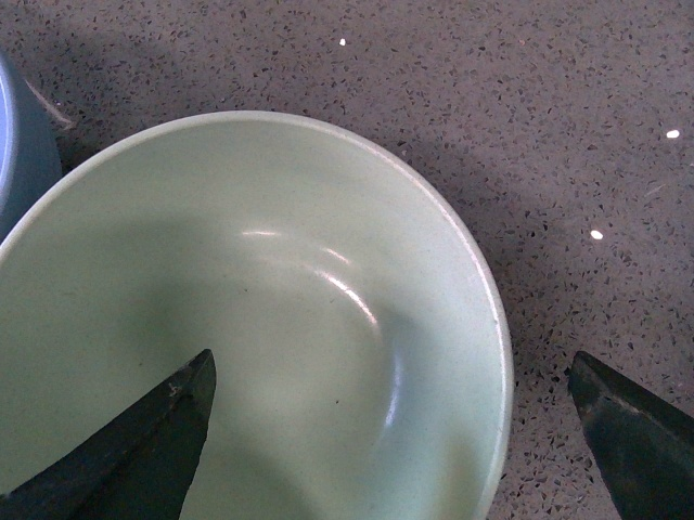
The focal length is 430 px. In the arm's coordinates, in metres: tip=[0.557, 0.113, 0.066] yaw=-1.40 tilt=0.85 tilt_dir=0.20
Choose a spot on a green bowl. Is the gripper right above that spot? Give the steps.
Green bowl: pixel (266, 238)
Where the gripper would land: (373, 379)
Gap right in the picture ≈ -0.038 m
Gap up in the picture ≈ 0.046 m
Picture right, in the arm's axes = (cos(yaw), sin(yaw)) = (cos(-1.40), sin(-1.40)) = (0.170, -0.985)
Picture up, in the arm's axes = (-sin(yaw), cos(yaw)) = (0.985, 0.170)
Move = gap right × picture right + gap up × picture up = -0.038 × (0.170, -0.985) + 0.046 × (0.985, 0.170) = (0.039, 0.045) m
New position = tip + move = (0.557, 0.113) + (0.039, 0.045) = (0.596, 0.158) m
Length of the move = √(0.039² + 0.045²) = 0.060 m
Lined up (within 0.02 m)? 0.060 ≥ 0.02, so no
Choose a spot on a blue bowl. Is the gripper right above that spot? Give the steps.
Blue bowl: pixel (29, 161)
Where the gripper would land: (373, 379)
Gap right in the picture ≈ -0.098 m
Gap up in the picture ≈ 0.052 m
Picture right, in the arm's axes = (cos(yaw), sin(yaw)) = (cos(-1.40), sin(-1.40)) = (0.170, -0.985)
Picture up, in the arm's axes = (-sin(yaw), cos(yaw)) = (0.985, 0.170)
Move = gap right × picture right + gap up × picture up = -0.098 × (0.170, -0.985) + 0.052 × (0.985, 0.170) = (0.035, 0.105) m
New position = tip + move = (0.557, 0.113) + (0.035, 0.105) = (0.592, 0.218) m
Length of the move = √(0.035² + 0.105²) = 0.111 m
Lined up (within 0.02 m)? 0.111 ≥ 0.02, so no
